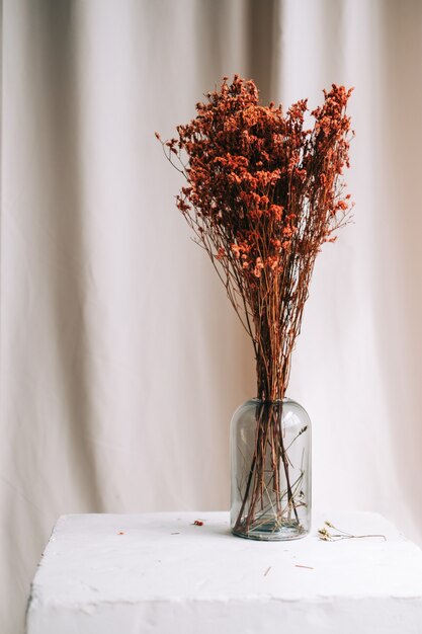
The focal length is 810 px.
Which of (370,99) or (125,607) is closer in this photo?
(125,607)

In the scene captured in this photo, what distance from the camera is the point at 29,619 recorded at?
1.04 m

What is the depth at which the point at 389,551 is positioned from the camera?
1.28 meters

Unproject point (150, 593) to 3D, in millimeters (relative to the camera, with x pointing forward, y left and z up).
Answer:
(1072, 81, -369)

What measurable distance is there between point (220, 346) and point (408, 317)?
0.47 meters

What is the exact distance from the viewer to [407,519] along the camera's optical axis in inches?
78.0

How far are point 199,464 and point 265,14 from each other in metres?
1.12

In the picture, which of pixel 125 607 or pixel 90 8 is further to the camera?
pixel 90 8

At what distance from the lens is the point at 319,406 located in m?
1.96

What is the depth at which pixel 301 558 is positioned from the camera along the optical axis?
1.22 m

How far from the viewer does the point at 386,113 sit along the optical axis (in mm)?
2004

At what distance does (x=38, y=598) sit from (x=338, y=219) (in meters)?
1.23

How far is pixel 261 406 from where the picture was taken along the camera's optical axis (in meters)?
1.31

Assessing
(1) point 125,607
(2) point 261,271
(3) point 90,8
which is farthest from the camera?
(3) point 90,8

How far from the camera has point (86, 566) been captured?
117cm

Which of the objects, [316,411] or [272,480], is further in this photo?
[316,411]

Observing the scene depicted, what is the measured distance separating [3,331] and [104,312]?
25 centimetres

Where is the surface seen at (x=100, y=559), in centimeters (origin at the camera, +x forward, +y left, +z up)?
(121, 17, -36)

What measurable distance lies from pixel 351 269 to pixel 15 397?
2.86 ft

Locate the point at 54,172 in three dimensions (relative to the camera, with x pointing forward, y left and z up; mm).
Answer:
(1952, 380, 350)

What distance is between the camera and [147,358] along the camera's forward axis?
197cm

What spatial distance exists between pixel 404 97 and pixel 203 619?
1.42m

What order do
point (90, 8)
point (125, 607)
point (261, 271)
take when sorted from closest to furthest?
point (125, 607), point (261, 271), point (90, 8)
